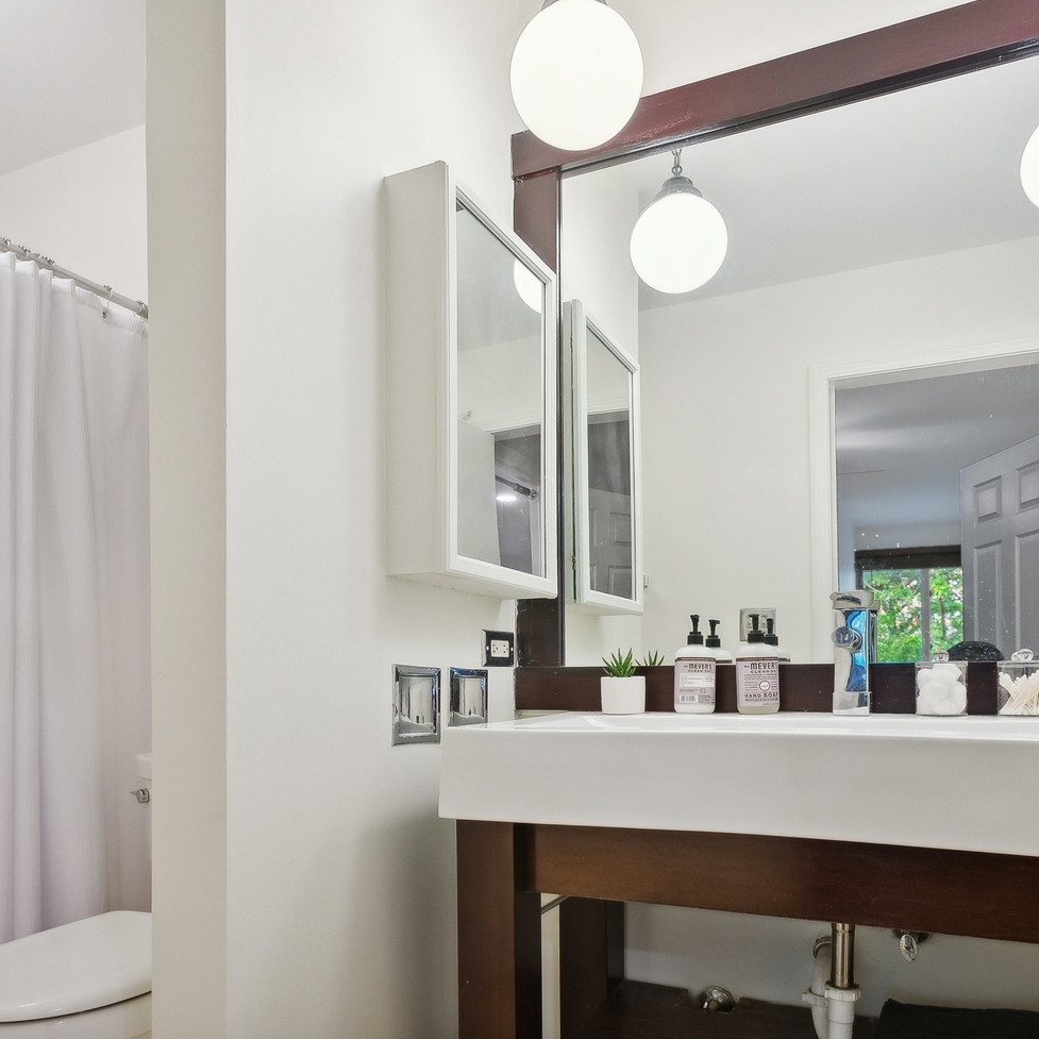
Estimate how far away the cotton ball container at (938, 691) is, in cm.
129.0
